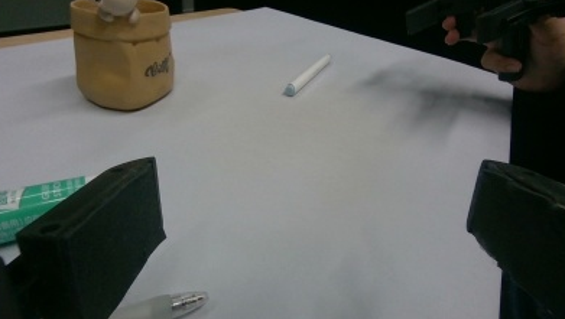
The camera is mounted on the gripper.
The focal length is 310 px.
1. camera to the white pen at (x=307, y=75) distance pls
37 cm from the camera.
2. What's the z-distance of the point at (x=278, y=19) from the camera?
Somewhere near 62 cm.
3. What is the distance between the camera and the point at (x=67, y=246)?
Looks like 6 cm.
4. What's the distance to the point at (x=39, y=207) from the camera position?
15 cm or so.
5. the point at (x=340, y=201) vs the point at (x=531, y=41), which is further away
The point at (x=531, y=41).
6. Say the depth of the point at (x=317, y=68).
Approximately 40 cm.
